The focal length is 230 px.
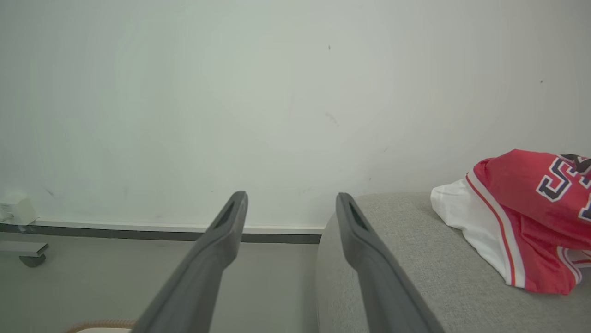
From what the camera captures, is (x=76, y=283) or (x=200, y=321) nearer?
(x=200, y=321)

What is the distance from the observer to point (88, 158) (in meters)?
0.639

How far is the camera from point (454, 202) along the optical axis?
11.94 inches

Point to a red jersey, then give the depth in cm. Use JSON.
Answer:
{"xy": [522, 208], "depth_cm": 22.4}

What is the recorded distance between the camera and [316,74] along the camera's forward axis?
0.533 m

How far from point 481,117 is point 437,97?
13.8cm

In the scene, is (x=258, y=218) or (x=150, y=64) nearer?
(x=150, y=64)

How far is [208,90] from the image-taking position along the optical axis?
1.814 feet

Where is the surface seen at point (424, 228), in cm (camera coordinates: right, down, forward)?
(18.4, 6.2, 31.4)

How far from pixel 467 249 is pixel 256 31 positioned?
1.856 feet

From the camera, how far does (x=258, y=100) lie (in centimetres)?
56.3

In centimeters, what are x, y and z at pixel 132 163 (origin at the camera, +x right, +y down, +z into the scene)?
(-47.4, -6.3, 64.4)

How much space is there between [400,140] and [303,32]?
1.196ft

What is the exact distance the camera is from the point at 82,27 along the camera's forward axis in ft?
1.597

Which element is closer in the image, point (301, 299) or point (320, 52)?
point (320, 52)

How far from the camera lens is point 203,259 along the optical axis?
2.83 inches

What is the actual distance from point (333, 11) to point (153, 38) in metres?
0.413

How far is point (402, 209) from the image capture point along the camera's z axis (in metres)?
0.365
